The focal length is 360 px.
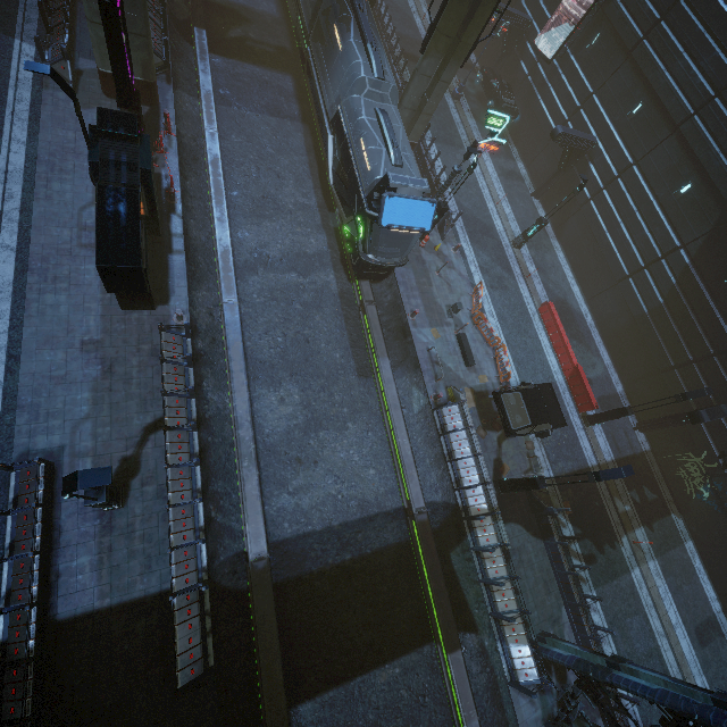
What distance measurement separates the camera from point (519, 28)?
27.4 meters

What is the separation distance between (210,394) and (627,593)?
21320 millimetres

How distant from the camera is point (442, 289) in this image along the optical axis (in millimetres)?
20219

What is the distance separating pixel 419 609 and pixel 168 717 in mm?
8914

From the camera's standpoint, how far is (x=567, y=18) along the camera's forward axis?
2502 centimetres

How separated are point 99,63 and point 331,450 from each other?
62.3 feet

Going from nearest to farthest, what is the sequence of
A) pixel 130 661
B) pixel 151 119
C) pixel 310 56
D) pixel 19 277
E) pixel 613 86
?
pixel 130 661, pixel 19 277, pixel 151 119, pixel 310 56, pixel 613 86

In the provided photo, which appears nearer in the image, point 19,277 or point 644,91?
point 19,277

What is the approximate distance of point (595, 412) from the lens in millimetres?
21312

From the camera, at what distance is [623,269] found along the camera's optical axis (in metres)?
22.7

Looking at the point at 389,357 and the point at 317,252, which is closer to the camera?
the point at 389,357

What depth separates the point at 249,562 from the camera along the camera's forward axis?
1239cm

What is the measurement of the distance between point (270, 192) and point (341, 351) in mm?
9637

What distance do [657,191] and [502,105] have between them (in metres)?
13.2

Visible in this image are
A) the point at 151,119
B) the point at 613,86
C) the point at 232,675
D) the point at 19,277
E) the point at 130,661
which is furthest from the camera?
the point at 613,86

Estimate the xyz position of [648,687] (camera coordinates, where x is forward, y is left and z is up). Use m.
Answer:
(10.59, -8.29, -9.45)

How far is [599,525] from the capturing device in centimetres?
1831

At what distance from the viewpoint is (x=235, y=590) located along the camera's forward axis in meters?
12.4

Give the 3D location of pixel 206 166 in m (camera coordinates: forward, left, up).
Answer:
(18.31, 7.93, 9.93)

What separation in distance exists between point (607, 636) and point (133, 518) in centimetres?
2004

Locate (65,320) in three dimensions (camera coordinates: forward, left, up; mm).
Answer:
(12609, 10344, 1478)

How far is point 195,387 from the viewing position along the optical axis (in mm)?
13594

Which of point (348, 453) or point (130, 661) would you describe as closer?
point (130, 661)
